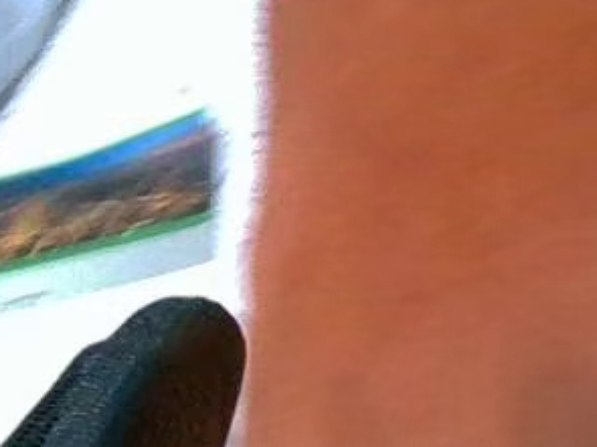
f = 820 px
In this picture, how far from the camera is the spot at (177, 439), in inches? 3.2 in
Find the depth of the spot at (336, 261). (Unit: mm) 254 mm
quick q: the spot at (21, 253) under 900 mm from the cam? Yes
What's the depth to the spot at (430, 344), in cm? 20.8 cm
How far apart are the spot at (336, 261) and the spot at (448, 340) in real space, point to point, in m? 0.058 m
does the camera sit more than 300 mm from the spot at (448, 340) No
